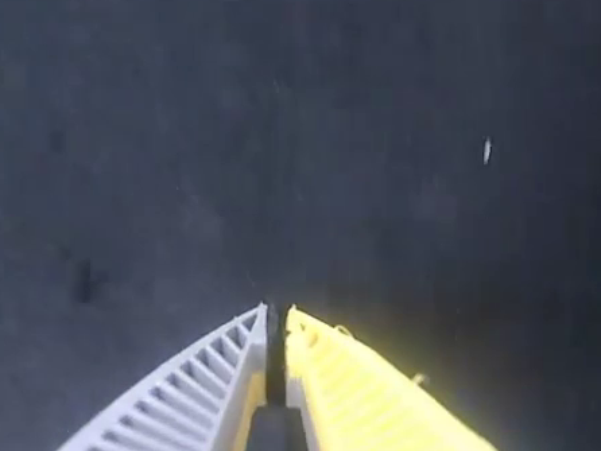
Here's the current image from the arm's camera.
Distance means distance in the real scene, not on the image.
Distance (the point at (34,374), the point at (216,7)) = 10.0 cm
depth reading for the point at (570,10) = 15.0 cm
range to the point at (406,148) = 14.9 cm
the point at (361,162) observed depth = 15.0 cm
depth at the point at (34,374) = 14.9 cm
